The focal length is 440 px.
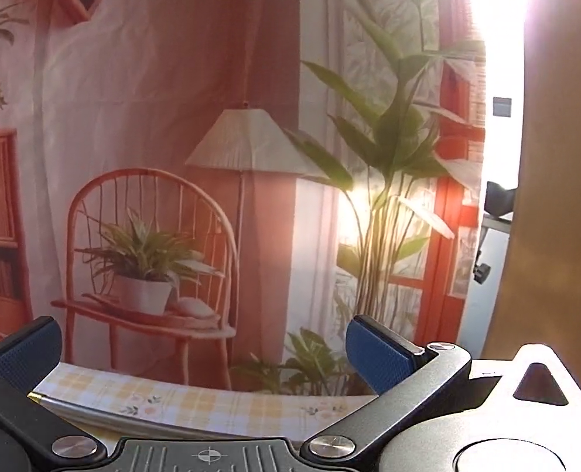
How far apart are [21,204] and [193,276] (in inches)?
18.10

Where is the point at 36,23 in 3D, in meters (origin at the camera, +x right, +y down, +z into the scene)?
(-0.563, -0.491, 0.790)

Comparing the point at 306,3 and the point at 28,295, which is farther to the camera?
the point at 28,295

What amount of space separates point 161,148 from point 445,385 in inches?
33.38

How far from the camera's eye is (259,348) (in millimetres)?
963

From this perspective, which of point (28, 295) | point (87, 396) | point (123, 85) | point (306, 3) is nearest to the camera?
point (87, 396)

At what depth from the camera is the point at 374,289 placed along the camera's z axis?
892 mm

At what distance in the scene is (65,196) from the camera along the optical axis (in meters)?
0.893

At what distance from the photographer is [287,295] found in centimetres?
92.1

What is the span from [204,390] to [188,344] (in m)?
0.298

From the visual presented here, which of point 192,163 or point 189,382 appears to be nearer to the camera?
point 192,163

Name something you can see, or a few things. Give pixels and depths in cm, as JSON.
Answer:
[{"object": "metal telescopic pole", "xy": [108, 419], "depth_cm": 52.8}]

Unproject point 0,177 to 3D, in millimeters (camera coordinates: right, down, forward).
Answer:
(-698, -140, 890)

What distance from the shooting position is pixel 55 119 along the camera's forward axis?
0.847 m

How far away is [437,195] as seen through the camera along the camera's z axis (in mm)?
832

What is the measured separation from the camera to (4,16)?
787 mm

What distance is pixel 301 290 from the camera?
914mm

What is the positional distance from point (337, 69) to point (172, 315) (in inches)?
24.89
